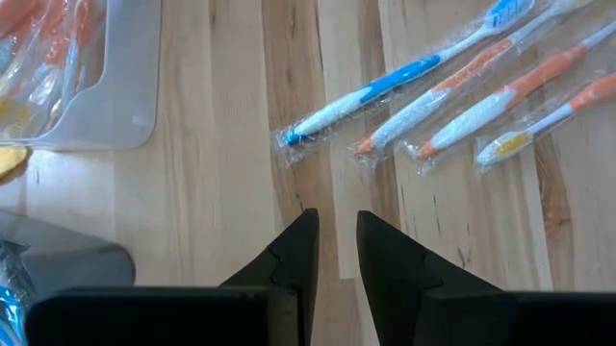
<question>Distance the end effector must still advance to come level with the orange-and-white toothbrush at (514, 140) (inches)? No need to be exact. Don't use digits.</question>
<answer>Four inches</answer>
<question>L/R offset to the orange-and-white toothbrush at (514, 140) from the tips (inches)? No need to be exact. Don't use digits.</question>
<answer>Right: five inches</answer>
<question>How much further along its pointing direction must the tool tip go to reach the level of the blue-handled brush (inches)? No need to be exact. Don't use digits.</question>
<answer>Five inches</answer>
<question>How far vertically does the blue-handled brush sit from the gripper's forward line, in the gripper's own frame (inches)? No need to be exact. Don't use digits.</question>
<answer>Up: one inch</answer>
